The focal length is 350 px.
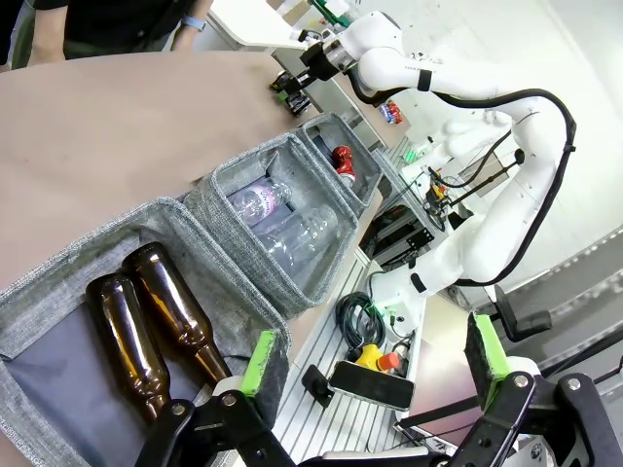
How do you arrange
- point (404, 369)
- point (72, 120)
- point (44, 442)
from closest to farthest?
point (44, 442) < point (72, 120) < point (404, 369)

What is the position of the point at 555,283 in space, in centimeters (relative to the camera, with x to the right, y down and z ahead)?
(268.3, 49.3, 323.2)

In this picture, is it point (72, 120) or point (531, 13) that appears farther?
point (531, 13)

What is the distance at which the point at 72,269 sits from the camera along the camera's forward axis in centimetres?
28.5

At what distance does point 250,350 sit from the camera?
0.407 metres

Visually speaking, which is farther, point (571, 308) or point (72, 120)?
point (571, 308)

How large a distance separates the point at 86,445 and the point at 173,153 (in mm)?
426

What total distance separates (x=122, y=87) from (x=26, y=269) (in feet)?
1.161

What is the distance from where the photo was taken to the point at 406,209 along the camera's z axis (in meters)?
2.282

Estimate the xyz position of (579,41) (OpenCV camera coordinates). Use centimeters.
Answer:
(246.0, -182.2, 217.5)

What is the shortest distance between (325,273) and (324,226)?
0.168 meters

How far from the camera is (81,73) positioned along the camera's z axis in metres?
0.429

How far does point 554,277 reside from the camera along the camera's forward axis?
10.852 feet

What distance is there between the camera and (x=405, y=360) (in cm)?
93.1

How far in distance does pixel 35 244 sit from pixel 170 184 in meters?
0.225

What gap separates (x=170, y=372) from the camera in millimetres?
341

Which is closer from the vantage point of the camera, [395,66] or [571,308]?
[395,66]

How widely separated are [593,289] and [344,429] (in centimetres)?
338.3

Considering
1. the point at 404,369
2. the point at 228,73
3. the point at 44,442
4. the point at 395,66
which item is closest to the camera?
the point at 44,442

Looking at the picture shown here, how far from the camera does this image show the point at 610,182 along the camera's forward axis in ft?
8.551

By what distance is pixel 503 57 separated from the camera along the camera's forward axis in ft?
8.488

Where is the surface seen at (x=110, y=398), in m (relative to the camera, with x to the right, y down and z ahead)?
(-0.193, 0.152, 0.274)

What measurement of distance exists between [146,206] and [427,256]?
0.765m
